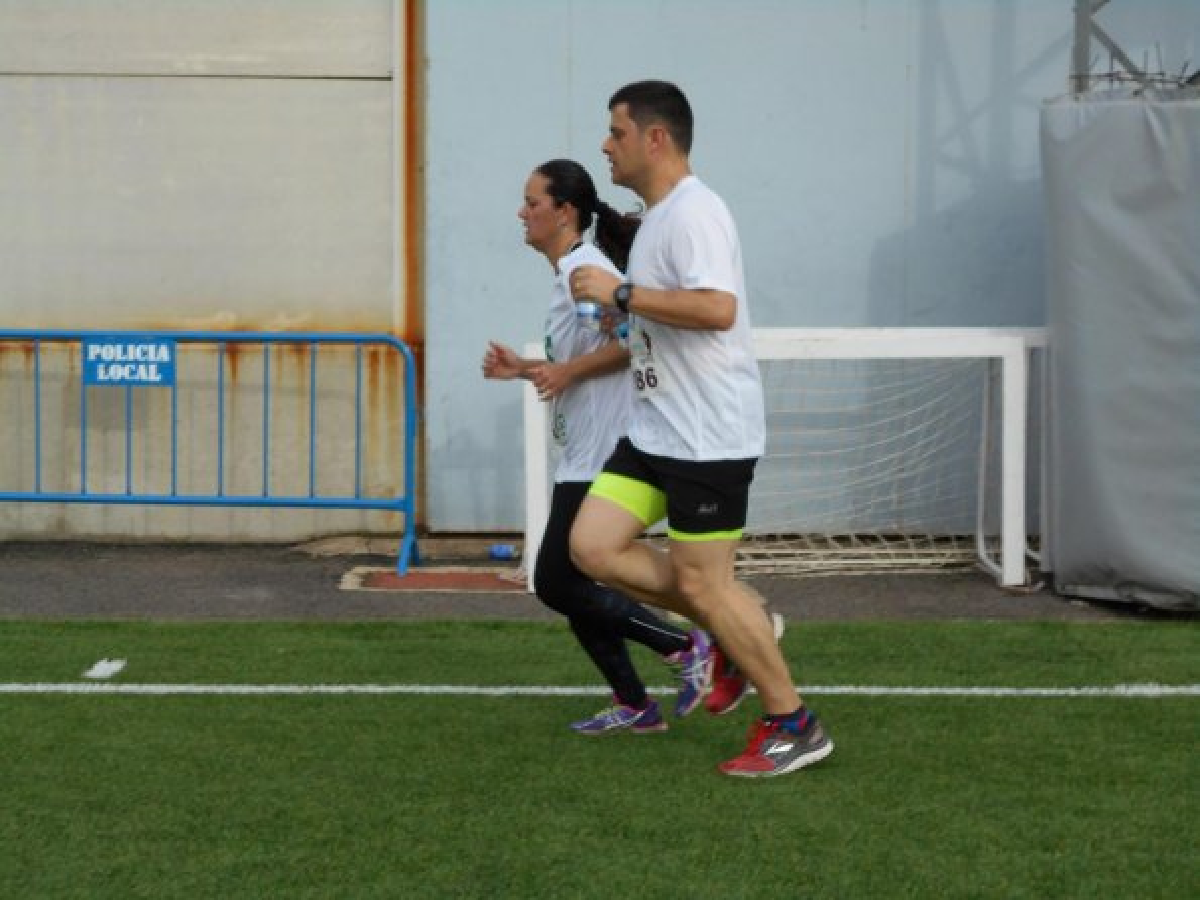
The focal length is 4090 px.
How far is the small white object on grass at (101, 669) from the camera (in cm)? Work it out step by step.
Edge pixels: (81, 676), (126, 661)
True span ≈ 18.3 cm
Span in the image = √((126 − 81)² + (676 − 661)²) = 47 px
Depth = focal length × true span ÷ span in the image = 4090 × 18.3 ÷ 47 = 1592.5 cm
